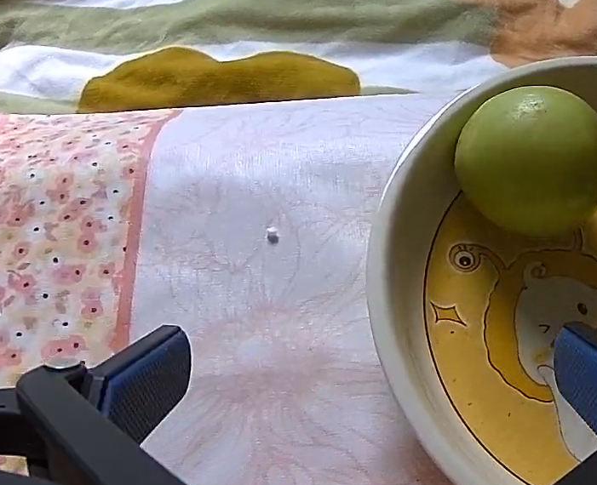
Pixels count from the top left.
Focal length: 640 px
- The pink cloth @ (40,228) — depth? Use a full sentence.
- From the look of it, the pink cloth @ (40,228) is 10.3 inches from the camera.
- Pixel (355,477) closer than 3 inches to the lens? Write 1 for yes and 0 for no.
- 0
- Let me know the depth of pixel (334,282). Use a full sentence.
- Pixel (334,282) lies at roughly 9.3 inches from the camera.
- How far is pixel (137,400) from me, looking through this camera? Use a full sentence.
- Looking through the camera, pixel (137,400) is about 5.0 inches away.
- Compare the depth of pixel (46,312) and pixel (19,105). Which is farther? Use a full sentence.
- Between pixel (46,312) and pixel (19,105), the one lying at greater depth is pixel (19,105).
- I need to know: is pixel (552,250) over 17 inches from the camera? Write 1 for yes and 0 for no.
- 0
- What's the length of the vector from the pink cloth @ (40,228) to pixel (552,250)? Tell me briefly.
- Straight-line distance, the pink cloth @ (40,228) to pixel (552,250): 8.3 inches.
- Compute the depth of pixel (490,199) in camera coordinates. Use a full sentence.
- Relative to the camera, pixel (490,199) sits at a depth of 8.2 inches.
